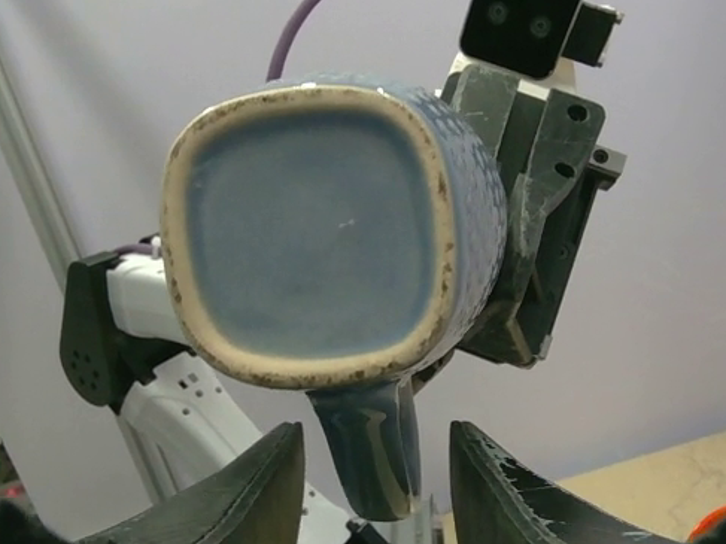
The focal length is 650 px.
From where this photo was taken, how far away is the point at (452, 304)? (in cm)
The point at (452, 304) sits about 8.9 cm away.
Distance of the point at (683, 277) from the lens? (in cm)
Roughly 71.2 cm from the viewpoint.
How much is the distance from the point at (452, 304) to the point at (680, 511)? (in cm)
Straight line: 64.9 cm.
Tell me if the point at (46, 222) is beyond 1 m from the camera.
nope
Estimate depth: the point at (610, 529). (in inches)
3.0 in.
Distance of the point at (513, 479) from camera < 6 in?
yep
